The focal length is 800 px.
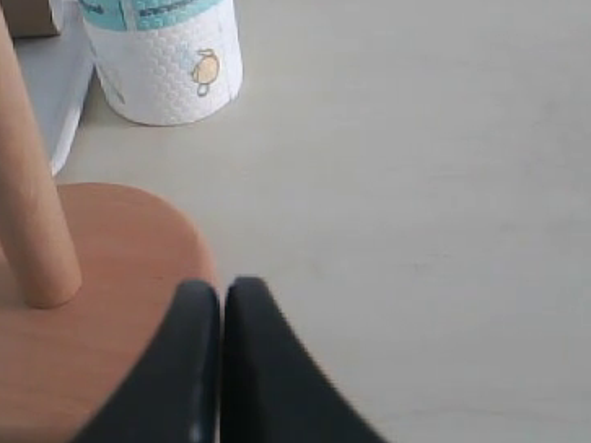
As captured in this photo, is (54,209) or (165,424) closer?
(165,424)

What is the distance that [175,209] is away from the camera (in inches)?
13.92

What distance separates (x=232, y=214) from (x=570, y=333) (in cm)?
14.9

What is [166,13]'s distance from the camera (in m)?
0.384

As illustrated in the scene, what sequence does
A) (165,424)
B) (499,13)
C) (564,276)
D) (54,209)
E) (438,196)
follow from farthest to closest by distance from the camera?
(499,13)
(438,196)
(564,276)
(54,209)
(165,424)

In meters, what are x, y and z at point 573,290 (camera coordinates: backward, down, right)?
(-0.333, 0.026, 0.108)

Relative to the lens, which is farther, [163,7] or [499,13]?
[499,13]

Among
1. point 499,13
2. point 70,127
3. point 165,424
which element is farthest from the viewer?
point 499,13

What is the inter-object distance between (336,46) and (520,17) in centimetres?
11.1

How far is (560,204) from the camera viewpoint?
1.204ft

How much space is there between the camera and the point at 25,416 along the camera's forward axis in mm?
279

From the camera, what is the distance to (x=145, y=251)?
0.333m

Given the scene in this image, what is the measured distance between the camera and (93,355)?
0.297 meters

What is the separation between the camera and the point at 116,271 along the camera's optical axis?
326 mm

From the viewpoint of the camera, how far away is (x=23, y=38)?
49.6 centimetres

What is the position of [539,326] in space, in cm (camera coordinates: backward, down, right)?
(-32.1, 3.9, 9.1)

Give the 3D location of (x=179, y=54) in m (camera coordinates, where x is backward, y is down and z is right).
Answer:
(-0.400, -0.085, -0.059)

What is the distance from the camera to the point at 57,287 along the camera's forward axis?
30.8 cm

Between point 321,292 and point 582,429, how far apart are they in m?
0.105

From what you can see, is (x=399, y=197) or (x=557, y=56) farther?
(x=557, y=56)

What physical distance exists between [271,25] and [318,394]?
1.422 ft

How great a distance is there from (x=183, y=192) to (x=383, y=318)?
0.119m

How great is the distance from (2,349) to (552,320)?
0.682 feet
